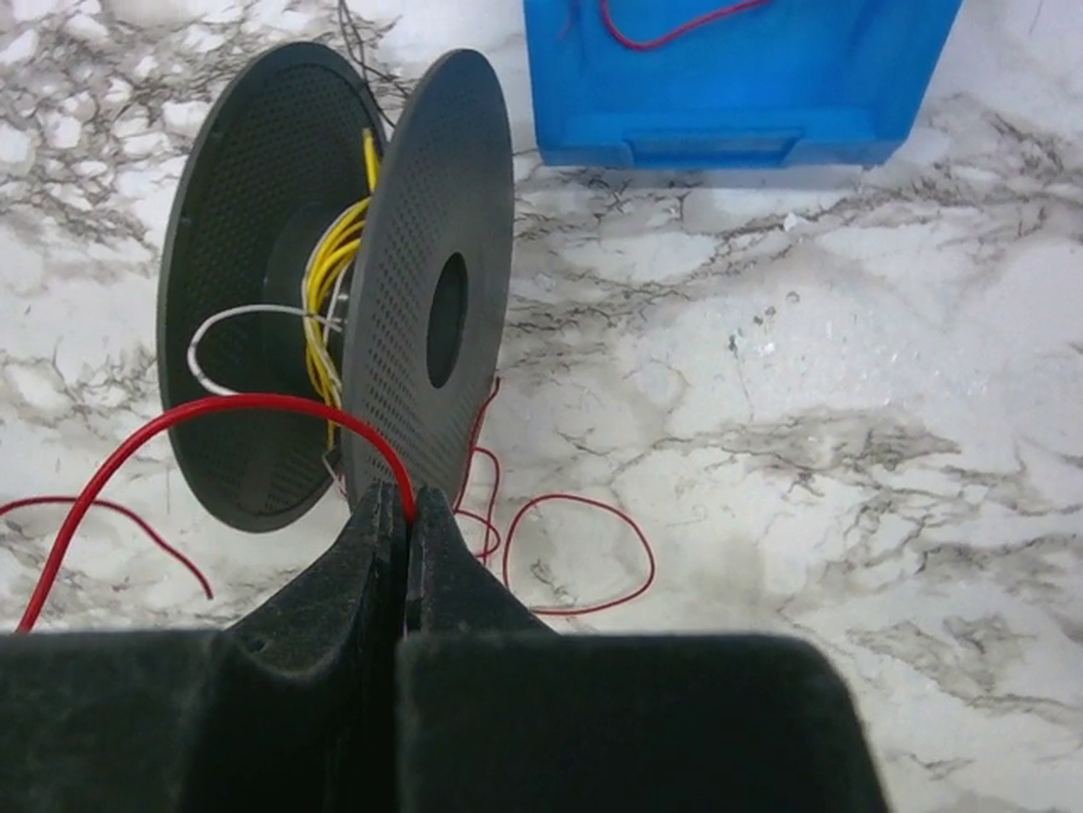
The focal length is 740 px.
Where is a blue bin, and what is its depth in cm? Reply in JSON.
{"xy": [786, 85], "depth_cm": 35.4}
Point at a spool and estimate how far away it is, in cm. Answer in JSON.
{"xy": [273, 178], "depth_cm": 26.2}
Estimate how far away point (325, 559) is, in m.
0.104
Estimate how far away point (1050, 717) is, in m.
0.324
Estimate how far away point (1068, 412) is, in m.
0.324
